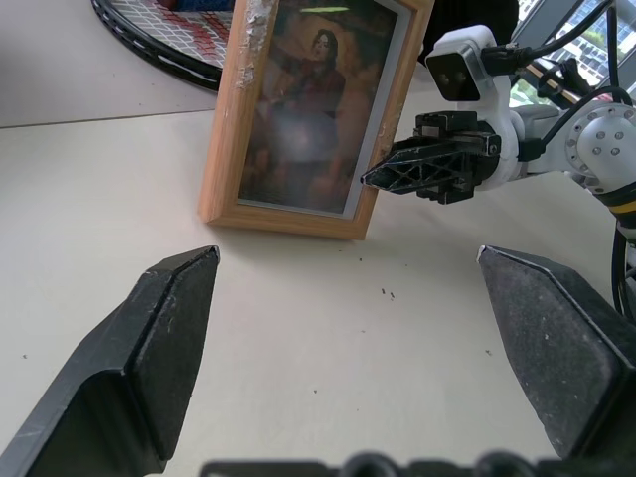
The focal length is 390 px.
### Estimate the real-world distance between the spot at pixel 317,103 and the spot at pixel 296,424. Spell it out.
seven inches

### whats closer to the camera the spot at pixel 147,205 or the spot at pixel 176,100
the spot at pixel 147,205

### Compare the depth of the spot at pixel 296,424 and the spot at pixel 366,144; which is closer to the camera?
the spot at pixel 296,424

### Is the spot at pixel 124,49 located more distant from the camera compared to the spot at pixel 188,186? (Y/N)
Y

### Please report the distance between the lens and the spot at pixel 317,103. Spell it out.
ten inches

